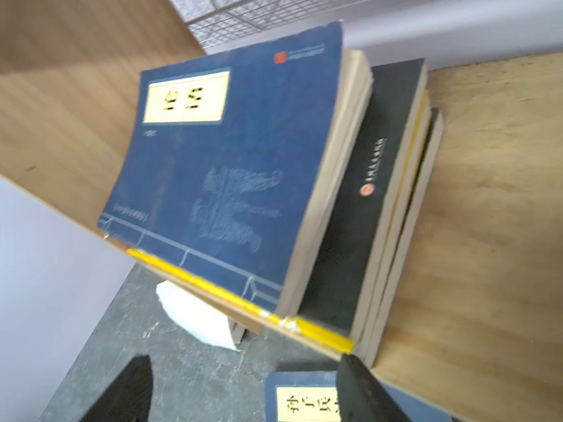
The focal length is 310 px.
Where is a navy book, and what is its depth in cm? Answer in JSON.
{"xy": [209, 198], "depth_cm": 18.8}
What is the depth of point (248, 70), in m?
0.189
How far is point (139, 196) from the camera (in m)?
0.236
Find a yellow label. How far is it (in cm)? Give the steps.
Location: (187, 99)
Endpoints: (185, 78), (187, 122)
Apparent size = √((187 − 185)² + (122 − 78)²) = 44 px
Real size ≈ 3.3 cm
Distance from the camera = focal length × real size ÷ apparent size = 310 × 3.3 ÷ 44 = 23.2 cm
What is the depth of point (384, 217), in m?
0.146
